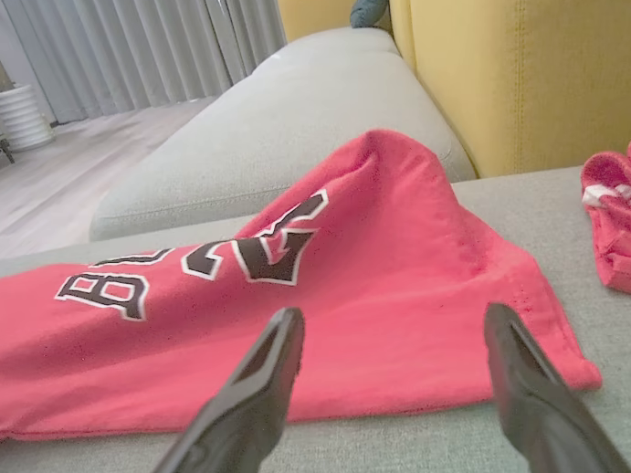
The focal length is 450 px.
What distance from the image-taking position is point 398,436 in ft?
0.572

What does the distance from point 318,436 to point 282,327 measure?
105 millimetres

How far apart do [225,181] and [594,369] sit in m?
0.555

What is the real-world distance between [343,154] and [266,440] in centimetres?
24.1

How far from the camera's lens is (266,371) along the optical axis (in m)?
0.088

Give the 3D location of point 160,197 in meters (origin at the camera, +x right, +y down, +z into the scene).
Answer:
(-0.209, -0.051, 0.663)

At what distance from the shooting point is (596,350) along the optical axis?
18.6 cm

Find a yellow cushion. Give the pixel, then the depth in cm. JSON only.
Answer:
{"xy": [580, 36], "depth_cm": 44.5}

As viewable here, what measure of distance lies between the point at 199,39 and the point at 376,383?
13.007 ft

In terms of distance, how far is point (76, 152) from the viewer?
116.20 inches

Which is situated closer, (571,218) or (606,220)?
(606,220)

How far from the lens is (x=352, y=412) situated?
190 mm

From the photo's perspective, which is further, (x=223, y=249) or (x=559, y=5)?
(x=559, y=5)

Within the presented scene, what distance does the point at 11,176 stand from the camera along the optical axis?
2.699 m

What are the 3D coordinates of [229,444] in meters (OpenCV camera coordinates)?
(-0.014, 0.034, 0.074)

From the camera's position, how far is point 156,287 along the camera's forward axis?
0.821 feet

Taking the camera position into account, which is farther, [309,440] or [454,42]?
[454,42]

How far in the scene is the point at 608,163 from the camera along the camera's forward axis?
28.3 centimetres
